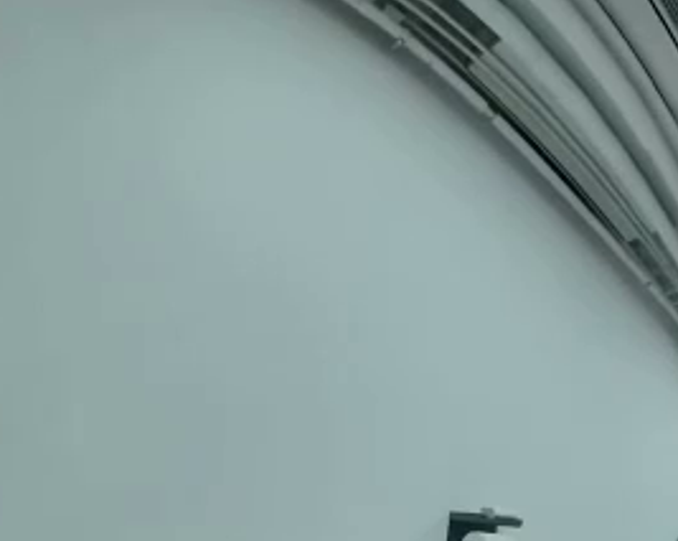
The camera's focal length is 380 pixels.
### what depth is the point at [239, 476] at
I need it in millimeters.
approximately 618 millimeters

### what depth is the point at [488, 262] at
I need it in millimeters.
approximately 1181 millimeters

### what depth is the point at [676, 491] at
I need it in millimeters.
approximately 1278 millimeters

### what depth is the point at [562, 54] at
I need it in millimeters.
approximately 1232 millimeters

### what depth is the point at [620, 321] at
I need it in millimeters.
approximately 1553 millimeters

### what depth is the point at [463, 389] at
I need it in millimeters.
approximately 910 millimeters

